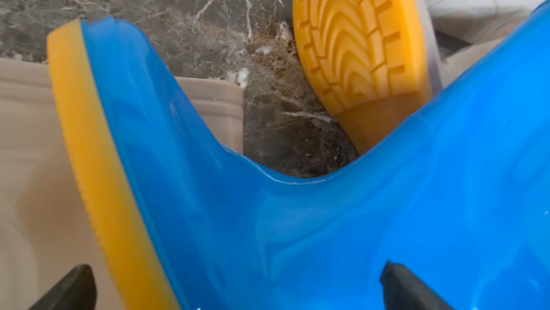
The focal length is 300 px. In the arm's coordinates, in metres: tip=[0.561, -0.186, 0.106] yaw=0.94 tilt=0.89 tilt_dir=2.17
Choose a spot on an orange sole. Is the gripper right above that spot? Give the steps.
Orange sole: at (356, 15)
Going straight down, the gripper lands at: (180, 257)
Error right in the image ≈ 0.088 m
Error up in the image ≈ 0.131 m
Image right, in the arm's axes = (cos(yaw), sin(yaw)) = (cos(0.94), sin(0.94)) = (0.590, 0.808)
Image up, in the arm's axes = (-sin(yaw), cos(yaw)) = (-0.808, 0.590)
Move = error right × image right + error up × image up = 0.088 × (0.590, 0.808) + 0.131 × (-0.808, 0.590) = (-0.054, 0.148) m
Goal = tip + move = (0.561, -0.186) + (-0.054, 0.148) = (0.507, -0.038) m
Length of the move = √((-0.054)² + 0.148²) = 0.158 m
Lined up (within 0.02 m)? 0.158 ≥ 0.02, so no
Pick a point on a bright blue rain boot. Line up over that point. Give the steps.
Bright blue rain boot: at (506, 195)
Going straight down, the gripper lands at: (180, 257)
Error right in the image ≈ 0.140 m
Error up in the image ≈ 0.028 m
Image right, in the arm's axes = (cos(yaw), sin(yaw)) = (cos(0.94), sin(0.94)) = (0.590, 0.808)
Image up, in the arm's axes = (-sin(yaw), cos(yaw)) = (-0.808, 0.590)
Move = error right × image right + error up × image up = 0.140 × (0.590, 0.808) + 0.028 × (-0.808, 0.590) = (0.060, 0.130) m
Goal = tip + move = (0.561, -0.186) + (0.060, 0.130) = (0.621, -0.056) m
Length of the move = √(0.060² + 0.130²) = 0.143 m
Already lined up (within 0.02 m)? 0.143 ≥ 0.02, so no
